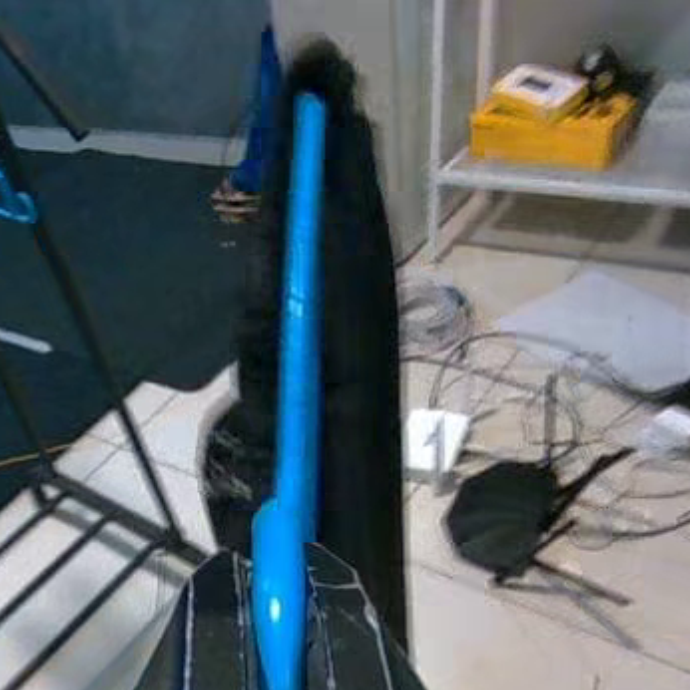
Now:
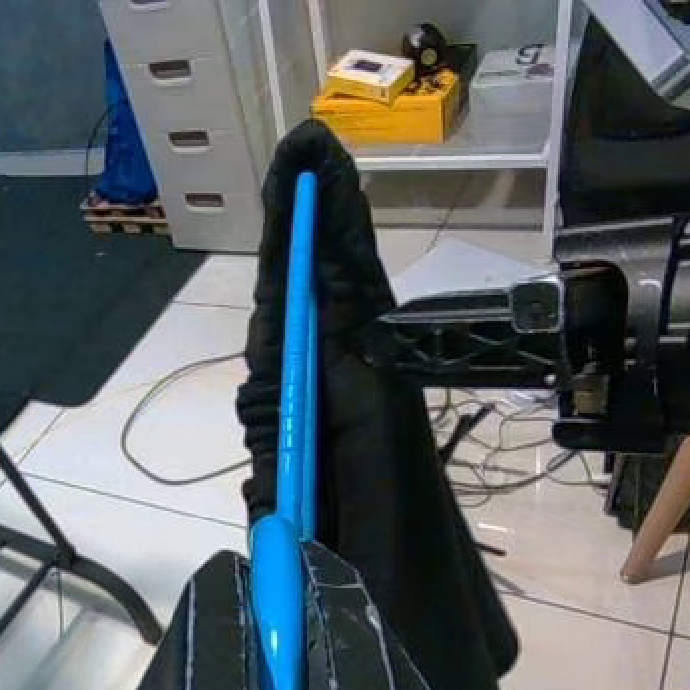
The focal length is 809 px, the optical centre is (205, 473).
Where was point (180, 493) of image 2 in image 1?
hidden
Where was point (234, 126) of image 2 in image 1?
[389, 133]
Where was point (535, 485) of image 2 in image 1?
[661, 537]
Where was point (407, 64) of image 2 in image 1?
[579, 86]
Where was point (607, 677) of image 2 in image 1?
out of view
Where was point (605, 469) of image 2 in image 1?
out of view
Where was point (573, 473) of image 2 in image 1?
out of view
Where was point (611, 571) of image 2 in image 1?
out of view
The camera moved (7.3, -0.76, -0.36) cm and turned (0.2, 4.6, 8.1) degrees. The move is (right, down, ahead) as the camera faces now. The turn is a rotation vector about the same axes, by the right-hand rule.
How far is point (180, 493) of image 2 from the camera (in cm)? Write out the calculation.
Match in image 1: hidden, so can't triangulate
Estimated depth ≈ 130.1 cm
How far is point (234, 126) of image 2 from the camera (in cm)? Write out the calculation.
Match in image 1: (389, 133)
Lens distortion: small
Without the rotation = (389, 133) rotated by (-0.2, -4.6, -8.1) degrees = (273, 123)
Disparity in x = 273 − 234 = 39 px
Pixels from centre = 273 − 205 = 68 px
Depth = (focal length × move right − pixels from centre × move ahead) ÷ disparity = (809 × 7.3 − 68 × (-0.36)) ÷ 39 = (5905.7 − (-24.48)) ÷ 39 = 5930.18 ÷ 39 = 152.1 cm
